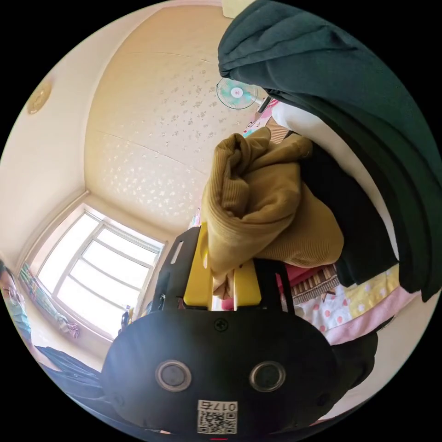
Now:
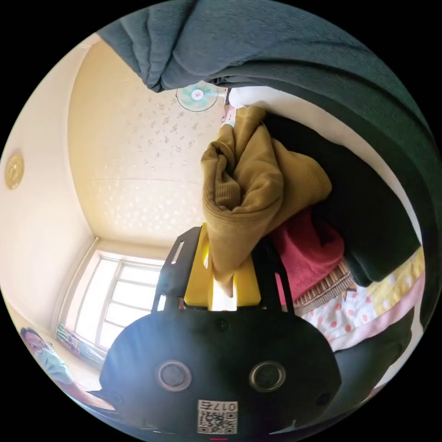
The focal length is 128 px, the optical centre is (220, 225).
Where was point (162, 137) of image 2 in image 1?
[187, 118]
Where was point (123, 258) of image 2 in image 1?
[106, 219]
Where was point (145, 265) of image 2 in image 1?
[124, 233]
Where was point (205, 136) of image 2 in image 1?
[226, 133]
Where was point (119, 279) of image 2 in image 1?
[94, 239]
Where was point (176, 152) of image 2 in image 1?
[195, 136]
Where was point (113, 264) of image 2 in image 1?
[94, 223]
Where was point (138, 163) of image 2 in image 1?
[155, 133]
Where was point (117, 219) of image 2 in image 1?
[113, 180]
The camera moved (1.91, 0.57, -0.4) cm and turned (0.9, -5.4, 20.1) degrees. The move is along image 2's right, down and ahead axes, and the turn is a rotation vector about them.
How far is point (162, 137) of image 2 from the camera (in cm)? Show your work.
In image 1: (187, 118)
Lens distortion: too large to triangulate
Depth ≈ 139.0 cm
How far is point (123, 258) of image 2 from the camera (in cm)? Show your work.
In image 1: (106, 219)
Lens distortion: too large to triangulate
Depth ≈ 224.6 cm
